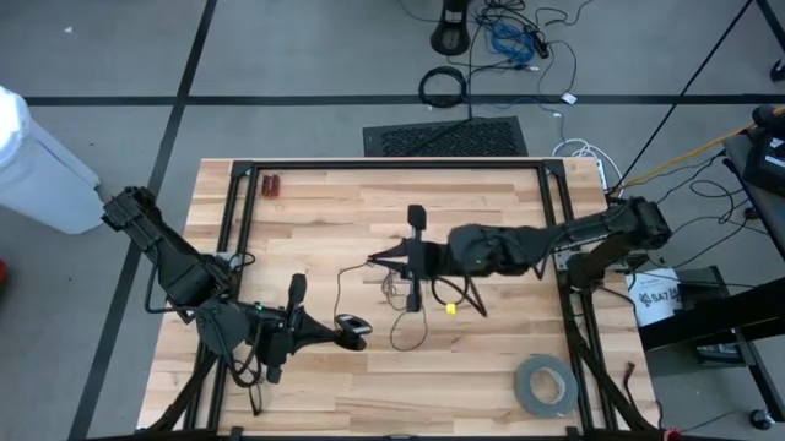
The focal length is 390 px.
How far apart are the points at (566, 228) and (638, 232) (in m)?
0.117
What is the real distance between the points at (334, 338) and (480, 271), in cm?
27.4
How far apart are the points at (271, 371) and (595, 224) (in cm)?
57.8
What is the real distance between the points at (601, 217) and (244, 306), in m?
0.593
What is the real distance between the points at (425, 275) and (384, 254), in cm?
10.9
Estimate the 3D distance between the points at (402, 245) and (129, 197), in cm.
50.5
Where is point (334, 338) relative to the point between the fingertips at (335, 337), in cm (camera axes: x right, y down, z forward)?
-0.1, 0.0, -0.6
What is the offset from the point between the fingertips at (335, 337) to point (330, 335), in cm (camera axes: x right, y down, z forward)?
-0.7, -0.8, -1.1
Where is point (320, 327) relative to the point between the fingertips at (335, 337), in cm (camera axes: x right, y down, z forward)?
-2.4, -2.0, -1.0
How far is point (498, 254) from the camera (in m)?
0.624
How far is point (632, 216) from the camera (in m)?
0.629
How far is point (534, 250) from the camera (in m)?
0.635
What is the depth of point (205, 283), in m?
0.594
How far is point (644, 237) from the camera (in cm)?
64.1
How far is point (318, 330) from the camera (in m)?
0.654
